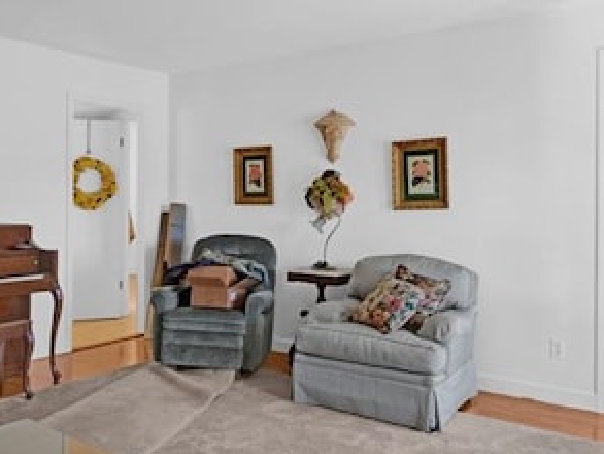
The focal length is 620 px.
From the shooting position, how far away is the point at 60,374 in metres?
4.37

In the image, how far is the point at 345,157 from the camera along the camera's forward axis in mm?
4715

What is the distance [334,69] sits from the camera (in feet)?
15.5

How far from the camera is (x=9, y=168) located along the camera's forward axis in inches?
175

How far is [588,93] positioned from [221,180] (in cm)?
297

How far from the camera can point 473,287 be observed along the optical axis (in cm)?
392

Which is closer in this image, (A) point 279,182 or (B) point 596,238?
(B) point 596,238

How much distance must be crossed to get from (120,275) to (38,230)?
1.81 m

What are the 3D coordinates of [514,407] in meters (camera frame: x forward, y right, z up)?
(3.85, 1.28, -1.09)

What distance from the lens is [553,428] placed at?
3.50 metres

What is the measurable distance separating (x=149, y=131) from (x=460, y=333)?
3.43m

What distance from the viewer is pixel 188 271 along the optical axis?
455cm

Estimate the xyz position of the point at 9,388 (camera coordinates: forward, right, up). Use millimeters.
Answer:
(3998, -1912, -1051)

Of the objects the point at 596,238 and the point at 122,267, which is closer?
the point at 596,238

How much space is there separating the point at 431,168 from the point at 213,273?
169 centimetres

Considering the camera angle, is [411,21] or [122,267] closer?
[411,21]

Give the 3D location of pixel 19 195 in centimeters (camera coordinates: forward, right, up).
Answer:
(454, -211, 24)

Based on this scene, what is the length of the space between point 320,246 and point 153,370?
5.10ft

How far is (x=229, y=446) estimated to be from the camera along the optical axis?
10.3ft

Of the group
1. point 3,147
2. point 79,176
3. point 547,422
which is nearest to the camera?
point 547,422

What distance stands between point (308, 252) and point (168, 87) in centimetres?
215

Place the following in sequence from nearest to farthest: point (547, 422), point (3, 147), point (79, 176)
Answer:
point (547, 422) < point (3, 147) < point (79, 176)

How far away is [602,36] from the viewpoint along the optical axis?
3.71 m
